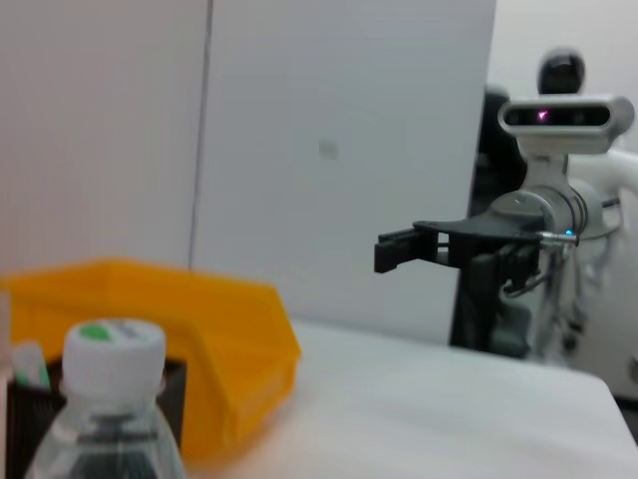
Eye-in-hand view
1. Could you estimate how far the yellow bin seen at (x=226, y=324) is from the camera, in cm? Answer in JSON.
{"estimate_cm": 55.9}
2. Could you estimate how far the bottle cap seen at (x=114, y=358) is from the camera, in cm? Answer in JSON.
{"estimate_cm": 18.9}
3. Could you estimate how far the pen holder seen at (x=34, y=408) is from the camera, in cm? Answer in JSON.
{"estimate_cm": 31.5}
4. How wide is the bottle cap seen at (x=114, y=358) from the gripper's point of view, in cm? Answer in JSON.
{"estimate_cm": 3.1}
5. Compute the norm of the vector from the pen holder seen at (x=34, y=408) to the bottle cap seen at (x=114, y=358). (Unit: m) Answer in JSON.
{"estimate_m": 0.158}
